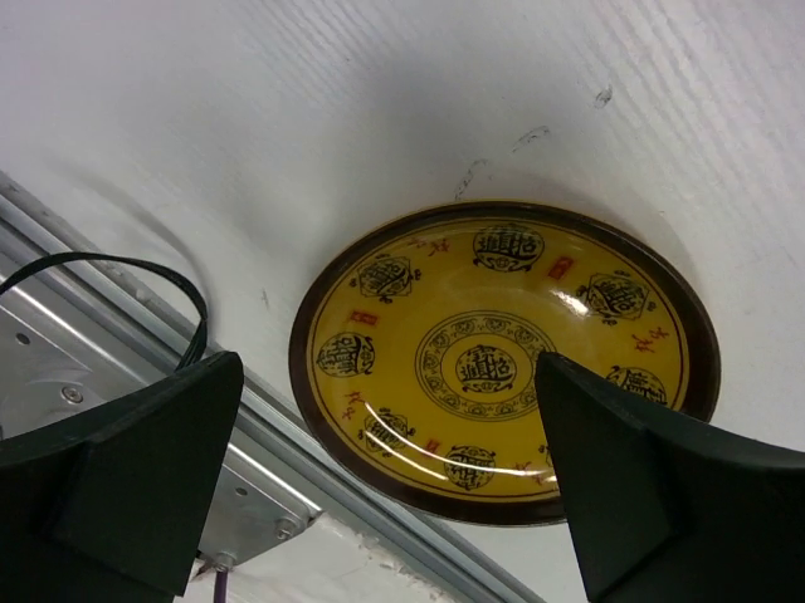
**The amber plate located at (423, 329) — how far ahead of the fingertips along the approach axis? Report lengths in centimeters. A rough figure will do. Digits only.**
3

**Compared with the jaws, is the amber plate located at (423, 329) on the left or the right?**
right

